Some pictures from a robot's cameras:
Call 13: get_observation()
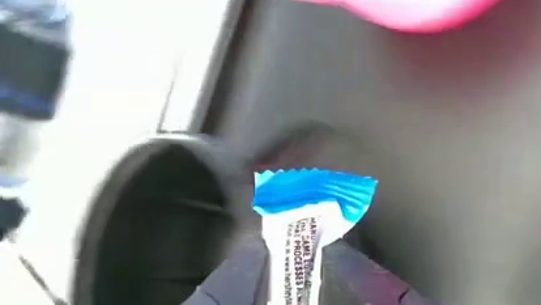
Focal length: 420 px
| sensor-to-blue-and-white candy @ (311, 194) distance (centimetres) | 10 |
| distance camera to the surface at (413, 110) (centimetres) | 29 |
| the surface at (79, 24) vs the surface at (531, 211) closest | surface at (531, 211) |
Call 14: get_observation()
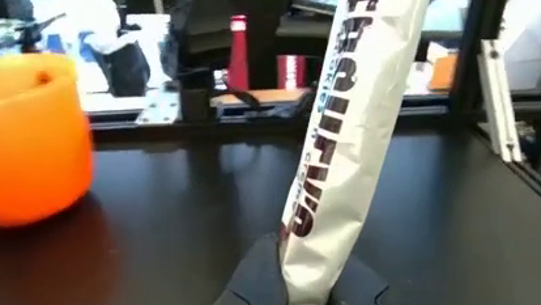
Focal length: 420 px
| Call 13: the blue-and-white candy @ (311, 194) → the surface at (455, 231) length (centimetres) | 19 |
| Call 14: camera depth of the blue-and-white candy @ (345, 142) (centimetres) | 8 |
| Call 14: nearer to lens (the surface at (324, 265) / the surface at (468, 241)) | surface at (324, 265) |
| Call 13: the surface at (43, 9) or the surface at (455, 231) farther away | surface at (43, 9) |
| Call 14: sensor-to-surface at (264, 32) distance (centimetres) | 90 |
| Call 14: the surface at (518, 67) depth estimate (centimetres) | 301 |
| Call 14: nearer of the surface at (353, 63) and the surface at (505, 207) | surface at (353, 63) |
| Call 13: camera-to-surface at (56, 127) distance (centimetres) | 251 |
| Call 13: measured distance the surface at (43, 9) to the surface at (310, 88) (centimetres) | 306 |
